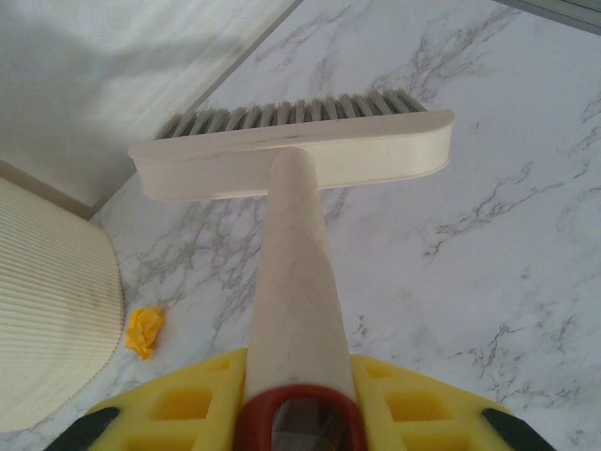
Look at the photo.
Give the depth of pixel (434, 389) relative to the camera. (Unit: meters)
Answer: 0.072 m
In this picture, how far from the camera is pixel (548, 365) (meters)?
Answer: 0.210 m
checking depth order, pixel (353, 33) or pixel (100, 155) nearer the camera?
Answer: pixel (353, 33)
